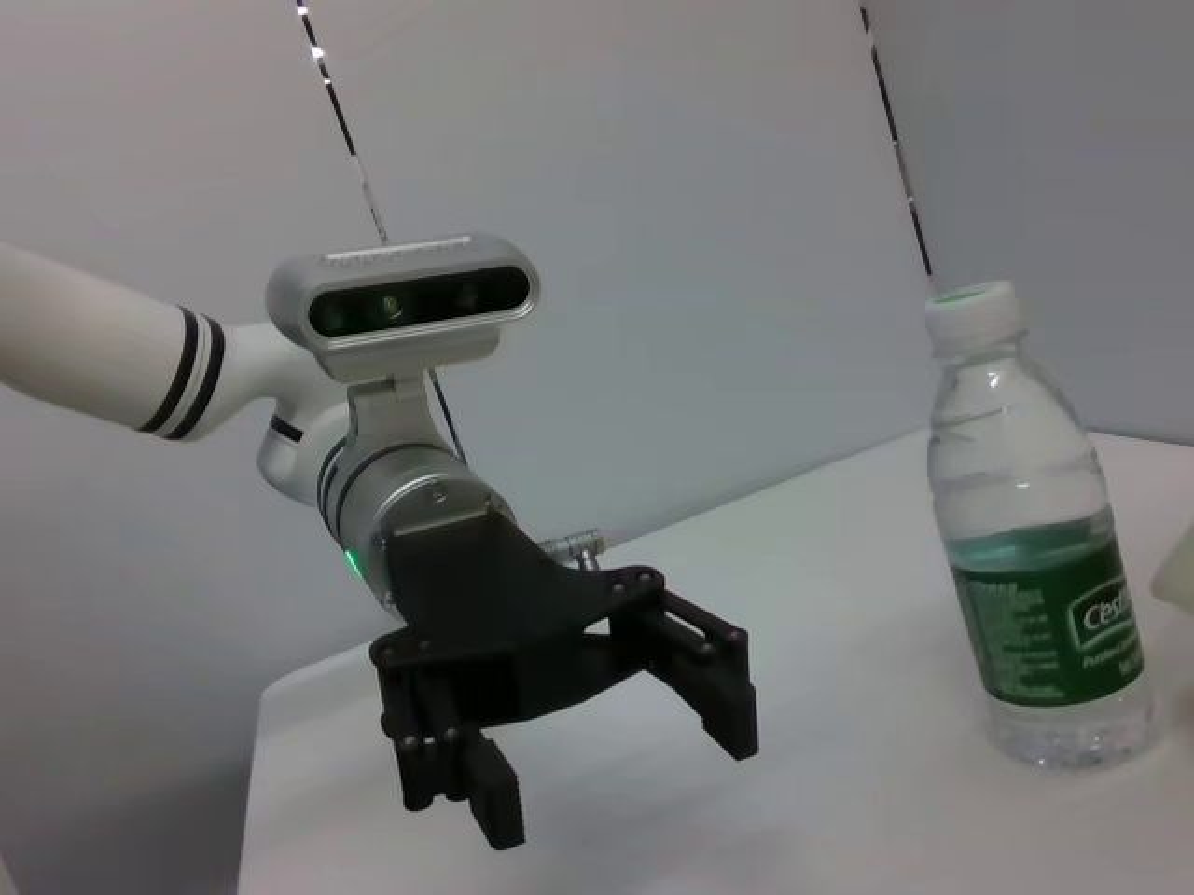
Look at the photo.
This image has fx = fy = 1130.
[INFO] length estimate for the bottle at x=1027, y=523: 18.0 cm
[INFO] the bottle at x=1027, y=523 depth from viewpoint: 39.9 cm
